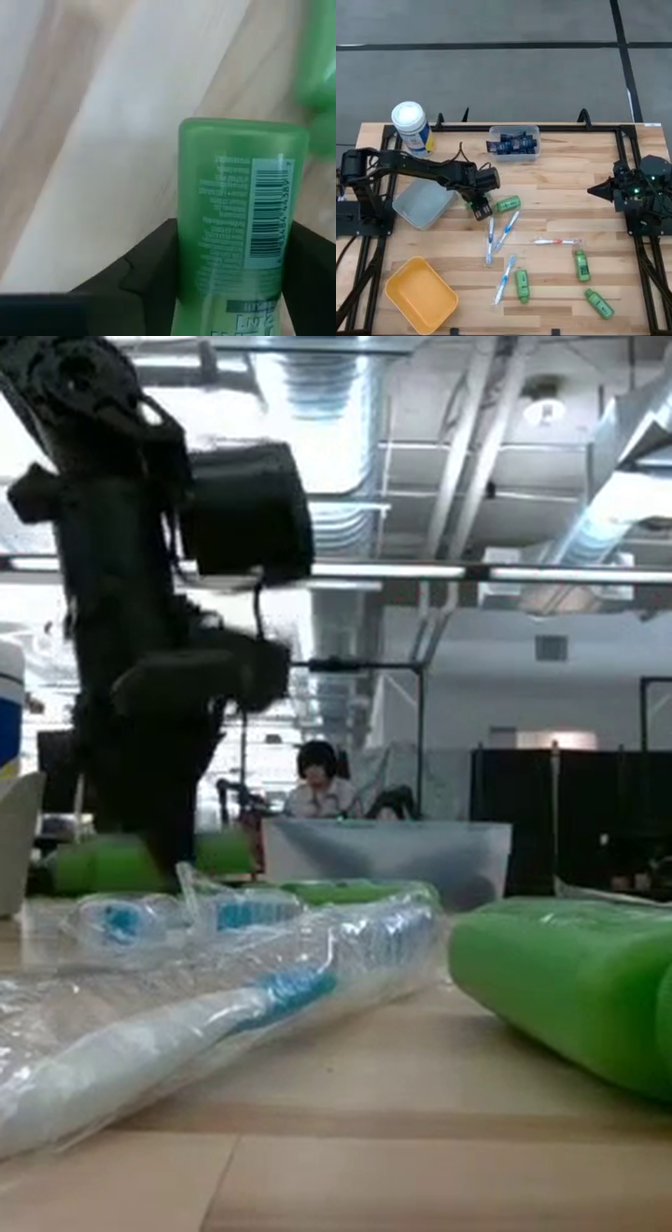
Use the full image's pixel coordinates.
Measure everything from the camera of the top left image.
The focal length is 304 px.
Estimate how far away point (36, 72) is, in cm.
12.5
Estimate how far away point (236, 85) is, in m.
0.128
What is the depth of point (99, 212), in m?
0.132
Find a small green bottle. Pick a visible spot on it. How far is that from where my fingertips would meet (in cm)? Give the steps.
Where the fingertips would meet: pixel (228, 224), depth ≈ 11.0 cm
Small green bottle: pixel (241, 205), depth ≈ 8.4 cm
Ahead = object depth - fingertip depth = 8.4 - 11.0 = -2.6 cm
Right of the fingertips ≈ 0.1 cm
Down from the fingertips ≈ -0.9 cm
Straight-line distance = √(ahead² + right² + down²) = √((-2.6)² + 0.1² + (-0.9)²) = 2.8 cm
